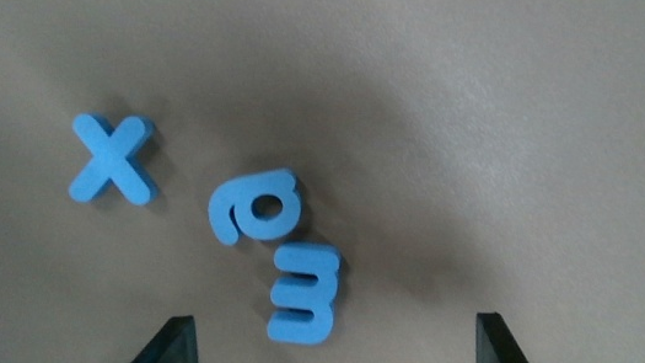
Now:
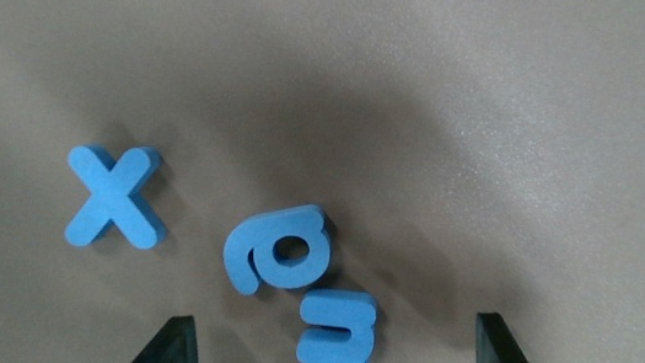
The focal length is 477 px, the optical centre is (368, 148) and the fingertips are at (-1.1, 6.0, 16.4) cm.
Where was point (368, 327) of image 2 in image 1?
[332, 274]
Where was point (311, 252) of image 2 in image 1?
[284, 209]
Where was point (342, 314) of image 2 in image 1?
[310, 263]
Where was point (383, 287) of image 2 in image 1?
[346, 240]
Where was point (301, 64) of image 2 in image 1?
[278, 47]
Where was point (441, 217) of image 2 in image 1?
[397, 181]
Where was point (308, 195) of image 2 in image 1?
[283, 159]
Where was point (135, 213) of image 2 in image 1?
[132, 173]
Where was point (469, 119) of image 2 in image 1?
[422, 97]
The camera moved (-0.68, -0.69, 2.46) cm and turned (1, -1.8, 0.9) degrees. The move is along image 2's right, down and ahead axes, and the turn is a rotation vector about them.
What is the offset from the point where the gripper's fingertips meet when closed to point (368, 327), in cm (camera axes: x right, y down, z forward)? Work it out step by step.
Same point in image 1: (332, 274)
Lens distortion: small
With the camera's turn undone = (332, 274) rotated by (-1, 1.8, -0.9) degrees = (349, 283)
Disparity in y = 283 - 327 = -44 px
Pixels from centre = 283 - 148 = 135 px
Depth = (focal length * move down - pixels from centre * move ahead) / disparity = (477 * (-0.69) - 135 * 2.46) / (-44) = (-329.13 - 332.1) / (-44) = -661.23 / (-44) = 15.0 cm
Right of the camera = (x - centre x) * depth / focal length = (368 - 368) * 15.0 / 477 = 0.0 cm
Down from the camera = (y - centre y) * depth / focal length = (327 - 148) * 15.0 / 477 = 5.6 cm
From the fingertips = (right, down, depth) - fingertips = (0.0, 5.6, 15.0) - (-1.1, 6.0, 16.4) = (1.1, -0.4, -1.4) cm
Between the fingers? yes
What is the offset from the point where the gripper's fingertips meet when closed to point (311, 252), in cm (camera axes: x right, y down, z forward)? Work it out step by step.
Same point in image 1: (284, 209)
Lens distortion: small
With the camera's turn undone = (284, 209) rotated by (-1, 1.8, -0.9) degrees = (300, 218)
Disparity in y = 218 - 252 = -34 px
Pixels from centre = 218 - 148 = 70 px
Depth = (focal length * move down - pixels from centre * move ahead) / disparity = (477 * (-0.69) - 70 * 2.46) / (-34) = (-329.13 - 172.2) / (-34) = -501.33 / (-34) = 14.7 cm
Right of the camera = (x - centre x) * depth / focal length = (311 - 368) * 14.7 / 477 = -1.8 cm
Down from the camera = (y - centre y) * depth / focal length = (252 - 148) * 14.7 / 477 = 3.2 cm
From the fingertips = (right, down, depth) - fingertips = (-1.8, 3.2, 14.7) - (-1.1, 6.0, 16.4) = (-0.7, -2.8, -1.7) cm
Between the fingers? no
